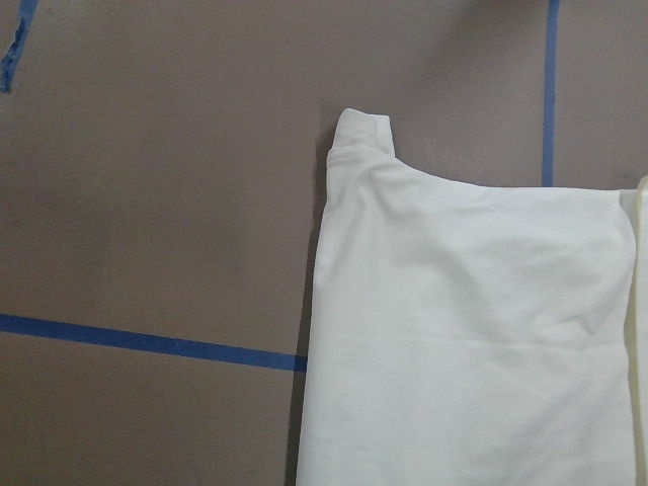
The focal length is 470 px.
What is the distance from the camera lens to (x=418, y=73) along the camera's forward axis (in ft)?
1.21

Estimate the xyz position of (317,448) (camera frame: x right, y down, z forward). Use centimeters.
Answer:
(-0.4, 12.6, 29.3)

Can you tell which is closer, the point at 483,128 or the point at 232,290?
the point at 232,290

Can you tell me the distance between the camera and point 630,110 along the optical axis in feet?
1.32

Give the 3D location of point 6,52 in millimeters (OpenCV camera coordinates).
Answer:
(-209, -128, 308)

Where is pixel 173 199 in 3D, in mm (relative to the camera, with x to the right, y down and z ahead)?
(-99, -30, 309)

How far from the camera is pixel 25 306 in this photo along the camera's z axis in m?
0.28

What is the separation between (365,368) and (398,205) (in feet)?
0.38

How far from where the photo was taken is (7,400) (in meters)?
0.27

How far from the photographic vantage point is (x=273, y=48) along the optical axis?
347 millimetres

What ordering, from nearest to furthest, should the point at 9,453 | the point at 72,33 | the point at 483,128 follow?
the point at 9,453, the point at 72,33, the point at 483,128

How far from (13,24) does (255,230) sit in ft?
0.70

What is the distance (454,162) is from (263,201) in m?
0.15

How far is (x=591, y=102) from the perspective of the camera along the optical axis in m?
0.40

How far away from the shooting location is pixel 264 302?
1.007 ft

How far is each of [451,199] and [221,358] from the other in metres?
0.20

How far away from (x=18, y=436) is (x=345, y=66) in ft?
1.05

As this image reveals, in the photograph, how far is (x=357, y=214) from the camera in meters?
0.33

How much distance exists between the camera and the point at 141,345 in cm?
28.7

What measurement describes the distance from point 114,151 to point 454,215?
23.9cm

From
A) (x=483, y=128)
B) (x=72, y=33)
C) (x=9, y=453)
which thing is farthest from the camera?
(x=483, y=128)

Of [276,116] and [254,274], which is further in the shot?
[276,116]
